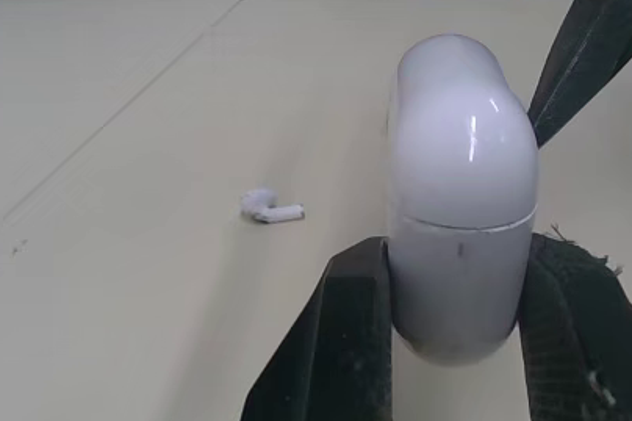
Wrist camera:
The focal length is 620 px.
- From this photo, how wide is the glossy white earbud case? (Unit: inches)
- Approximately 0.8 in.
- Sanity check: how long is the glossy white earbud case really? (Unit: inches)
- 1.9 in, roughly.
